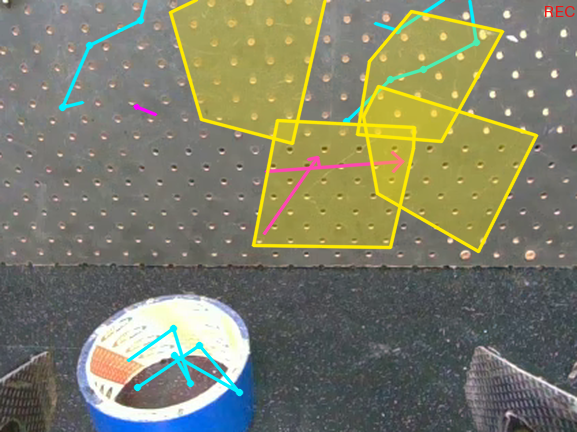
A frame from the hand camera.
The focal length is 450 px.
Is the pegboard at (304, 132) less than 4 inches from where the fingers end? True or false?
False
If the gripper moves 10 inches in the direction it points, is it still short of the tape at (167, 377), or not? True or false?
False
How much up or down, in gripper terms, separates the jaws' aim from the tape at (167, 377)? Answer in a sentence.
Jog 5.9 inches down.
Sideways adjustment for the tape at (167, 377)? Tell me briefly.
Close to 2.5 inches to the left.
